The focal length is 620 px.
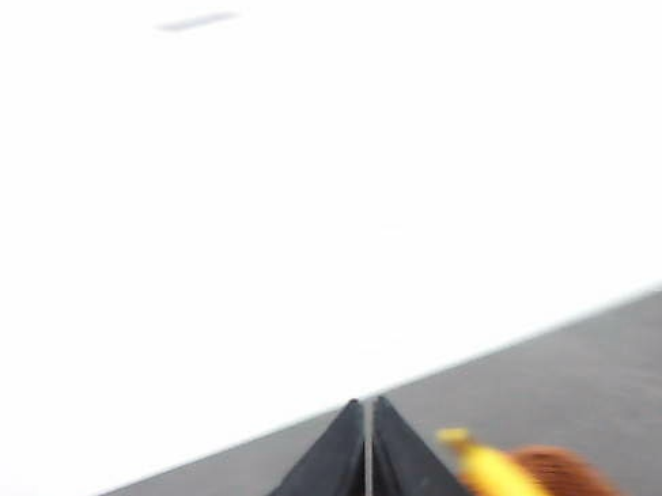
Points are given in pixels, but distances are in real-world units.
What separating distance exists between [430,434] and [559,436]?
139 mm

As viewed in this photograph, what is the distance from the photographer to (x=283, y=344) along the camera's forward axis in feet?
2.457

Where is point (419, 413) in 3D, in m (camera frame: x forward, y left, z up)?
(0.716, -0.104, -0.196)

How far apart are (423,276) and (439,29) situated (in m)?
0.296

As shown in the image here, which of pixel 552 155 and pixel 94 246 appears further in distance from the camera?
pixel 552 155

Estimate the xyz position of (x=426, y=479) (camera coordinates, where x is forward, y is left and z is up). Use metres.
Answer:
(0.087, -0.014, -0.033)

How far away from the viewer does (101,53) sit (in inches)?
25.41

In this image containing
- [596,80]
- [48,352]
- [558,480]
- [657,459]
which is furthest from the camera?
[596,80]

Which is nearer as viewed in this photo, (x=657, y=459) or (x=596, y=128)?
(x=657, y=459)

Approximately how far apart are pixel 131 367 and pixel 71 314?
8.7 centimetres

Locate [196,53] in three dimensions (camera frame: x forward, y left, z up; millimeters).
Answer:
(665, 140, 203)

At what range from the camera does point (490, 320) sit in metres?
0.816

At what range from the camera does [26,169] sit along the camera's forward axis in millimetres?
653

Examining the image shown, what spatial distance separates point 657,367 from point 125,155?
0.627m

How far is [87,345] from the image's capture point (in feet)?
2.278

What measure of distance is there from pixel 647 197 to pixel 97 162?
707 mm

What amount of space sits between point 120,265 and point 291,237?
18.9cm

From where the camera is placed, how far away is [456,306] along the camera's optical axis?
798mm

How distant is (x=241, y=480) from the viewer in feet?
2.263

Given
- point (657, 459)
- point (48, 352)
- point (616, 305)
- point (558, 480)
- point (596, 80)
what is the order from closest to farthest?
point (558, 480) < point (657, 459) < point (48, 352) < point (596, 80) < point (616, 305)

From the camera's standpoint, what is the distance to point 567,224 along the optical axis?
2.679 feet

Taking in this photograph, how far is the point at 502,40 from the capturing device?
74.2 centimetres

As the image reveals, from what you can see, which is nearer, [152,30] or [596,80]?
[152,30]
